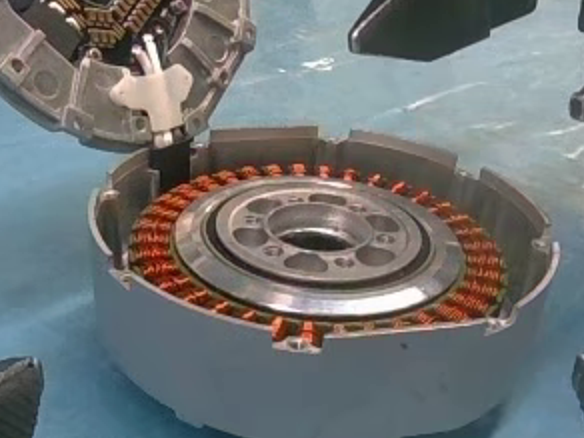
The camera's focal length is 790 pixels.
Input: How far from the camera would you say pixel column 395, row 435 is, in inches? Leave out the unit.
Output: 5.4
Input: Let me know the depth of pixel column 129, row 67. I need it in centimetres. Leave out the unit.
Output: 17.8
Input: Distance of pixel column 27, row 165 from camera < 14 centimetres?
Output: No.
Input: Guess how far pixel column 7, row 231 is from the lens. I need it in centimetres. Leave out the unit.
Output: 22.3
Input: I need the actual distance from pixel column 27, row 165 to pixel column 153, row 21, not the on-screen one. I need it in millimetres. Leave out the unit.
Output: 101
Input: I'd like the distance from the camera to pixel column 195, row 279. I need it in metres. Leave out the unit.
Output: 0.145
